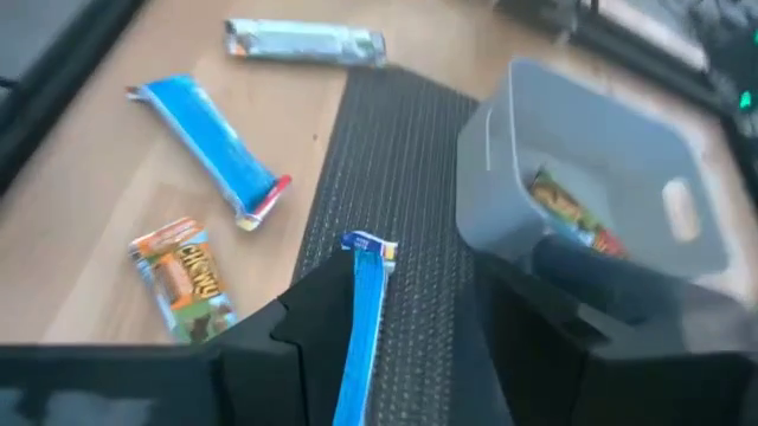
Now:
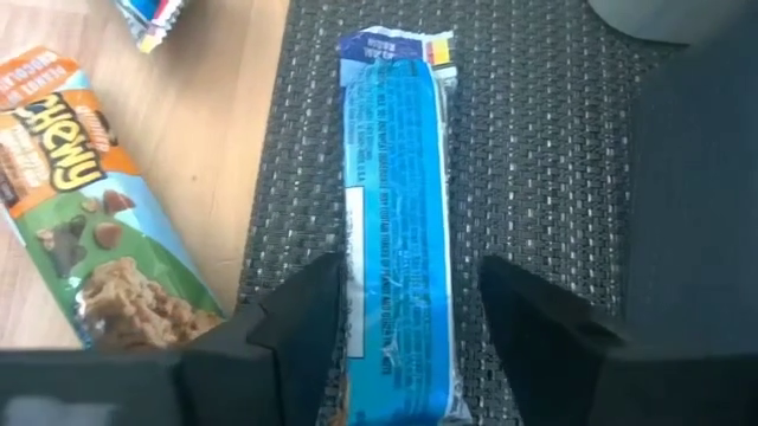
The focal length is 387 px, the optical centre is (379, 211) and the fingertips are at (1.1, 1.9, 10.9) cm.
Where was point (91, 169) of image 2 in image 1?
[214, 289]
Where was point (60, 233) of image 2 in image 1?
[197, 322]
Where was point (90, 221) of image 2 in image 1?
[212, 318]
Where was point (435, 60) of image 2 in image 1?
[386, 256]
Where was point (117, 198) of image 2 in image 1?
[226, 306]
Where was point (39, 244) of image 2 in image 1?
[184, 326]
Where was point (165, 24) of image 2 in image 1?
[260, 218]
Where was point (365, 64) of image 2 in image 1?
[353, 250]
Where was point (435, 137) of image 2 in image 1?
[378, 298]
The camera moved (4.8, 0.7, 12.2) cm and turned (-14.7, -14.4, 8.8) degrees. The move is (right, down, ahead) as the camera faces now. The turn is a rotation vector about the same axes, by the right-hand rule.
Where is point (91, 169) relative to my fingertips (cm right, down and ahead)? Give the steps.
Same point in image 1: (214, 289)
Lens distortion: small
Without the rotation = (214, 289) rotated by (14.7, 14.4, -8.8) degrees = (327, 202)
Disparity in x = 327 − 91 = 236 px
Pixels from centre = 327 − 379 = -52 px
Depth = (focal length × move right − pixels from centre × move ahead) ÷ disparity = (387 × 4.8 − (-52) × 12.2) ÷ 236 = (1857.6 − (-634.4)) ÷ 236 = 2492 ÷ 236 = 10.6 cm
Right of the camera = (x − centre x) × depth ÷ focal length = (91 − 379) × 10.6 ÷ 387 = -7.9 cm
Down from the camera = (y − centre y) × depth ÷ focal length = (169 − 211) × 10.6 ÷ 387 = -1.2 cm
Offset = (right, down, depth) − fingertips = (-7.9, -1.2, 10.6) − (1.1, 1.9, 10.9) = (-9.0, -3.1, -0.3) cm
Between the fingers? no
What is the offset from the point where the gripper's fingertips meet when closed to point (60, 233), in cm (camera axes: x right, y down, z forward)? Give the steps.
Same point in image 1: (197, 322)
Lens distortion: small
Without the rotation = (197, 322) rotated by (14.7, 14.4, -8.8) degrees = (320, 232)
Disparity in x = 320 − 60 = 260 px
Pixels from centre = 320 − 379 = -59 px
Depth = (focal length × move right − pixels from centre × move ahead) ÷ disparity = (387 × 4.8 − (-59) × 12.2) ÷ 260 = (1857.6 − (-719.8)) ÷ 260 = 2577.4 ÷ 260 = 9.9 cm
Right of the camera = (x − centre x) × depth ÷ focal length = (60 − 379) × 9.9 ÷ 387 = -8.2 cm
Down from the camera = (y − centre y) × depth ÷ focal length = (233 − 211) × 9.9 ÷ 387 = 0.6 cm
Offset = (right, down, depth) − fingertips = (-8.2, 0.6, 9.9) − (1.1, 1.9, 10.9) = (-9.3, -1.3, -1.0) cm
Between the fingers? no
